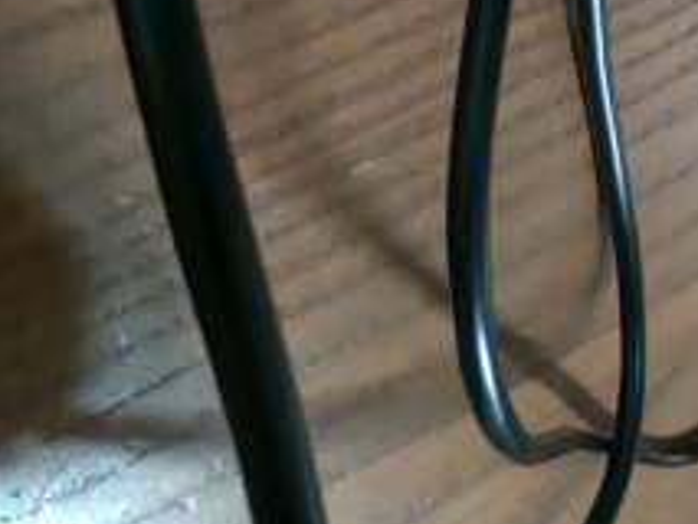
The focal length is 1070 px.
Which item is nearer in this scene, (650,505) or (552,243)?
(552,243)

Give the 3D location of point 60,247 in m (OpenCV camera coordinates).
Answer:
(-0.027, -0.001, 0.101)

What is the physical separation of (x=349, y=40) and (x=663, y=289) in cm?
6.9

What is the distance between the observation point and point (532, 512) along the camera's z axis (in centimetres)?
15.6

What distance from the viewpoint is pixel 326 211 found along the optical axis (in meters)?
0.117

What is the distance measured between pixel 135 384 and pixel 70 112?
0.029m

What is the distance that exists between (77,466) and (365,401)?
0.120 feet

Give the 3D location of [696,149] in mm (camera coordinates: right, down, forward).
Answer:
(49, -16, 151)

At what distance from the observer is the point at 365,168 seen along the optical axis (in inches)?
4.66

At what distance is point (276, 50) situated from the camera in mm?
108

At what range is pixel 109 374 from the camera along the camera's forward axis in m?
0.108

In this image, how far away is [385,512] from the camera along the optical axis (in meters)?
0.138

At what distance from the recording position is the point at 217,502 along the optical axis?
121 millimetres

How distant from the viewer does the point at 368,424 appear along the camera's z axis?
131mm

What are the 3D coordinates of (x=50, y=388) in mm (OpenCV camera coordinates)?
(-29, 13, 105)

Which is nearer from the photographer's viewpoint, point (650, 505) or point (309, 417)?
point (309, 417)

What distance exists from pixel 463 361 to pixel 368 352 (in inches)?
0.55

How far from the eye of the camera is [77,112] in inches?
3.88

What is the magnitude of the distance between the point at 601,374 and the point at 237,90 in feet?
0.247
